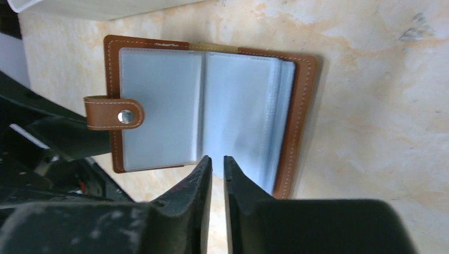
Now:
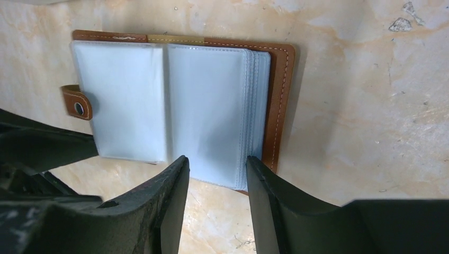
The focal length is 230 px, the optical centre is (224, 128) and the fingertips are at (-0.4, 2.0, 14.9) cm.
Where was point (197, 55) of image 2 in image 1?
[232, 63]
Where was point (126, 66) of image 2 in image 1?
[168, 72]
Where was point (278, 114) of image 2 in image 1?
[297, 121]
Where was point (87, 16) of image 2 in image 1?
[137, 29]
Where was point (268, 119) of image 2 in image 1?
[288, 125]
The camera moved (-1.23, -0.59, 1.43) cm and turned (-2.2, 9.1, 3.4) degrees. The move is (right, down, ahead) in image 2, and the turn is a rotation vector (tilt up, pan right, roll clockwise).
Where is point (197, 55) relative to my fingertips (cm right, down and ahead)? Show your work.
In image 1: (232, 63)
Lens distortion: small
Without the rotation = (232, 63) rotated by (2.2, -9.1, -3.4) degrees = (191, 53)
Shift in x = 191 − 197 = -6 px, too small to triangulate
Estimated depth ≈ 13.5 cm
Right of the camera = (x − centre x) × depth ÷ focal length = (197 − 224) × 13.5 ÷ 230 = -1.6 cm
Down from the camera = (y − centre y) × depth ÷ focal length = (55 − 128) × 13.5 ÷ 230 = -4.3 cm
From the fingertips = (right, down, depth) − fingertips = (-1.6, -4.3, 13.5) − (-0.4, 2.0, 14.9) = (-1.2, -6.3, -1.4) cm
Is that point where the fingertips would close? no
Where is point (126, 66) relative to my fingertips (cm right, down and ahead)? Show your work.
In image 1: (168, 72)
Lens distortion: small
Without the rotation = (168, 72) rotated by (2.2, -9.1, -3.4) degrees = (123, 64)
Shift in x = 123 − 126 = -3 px, too small to triangulate
Estimated depth ≈ 15.2 cm
Right of the camera = (x − centre x) × depth ÷ focal length = (126 − 224) × 15.2 ÷ 230 = -6.5 cm
Down from the camera = (y − centre y) × depth ÷ focal length = (66 − 128) × 15.2 ÷ 230 = -4.1 cm
From the fingertips = (right, down, depth) − fingertips = (-6.5, -4.1, 15.2) − (-0.4, 2.0, 14.9) = (-6.1, -6.1, 0.3) cm
Is that point where the fingertips would close? no
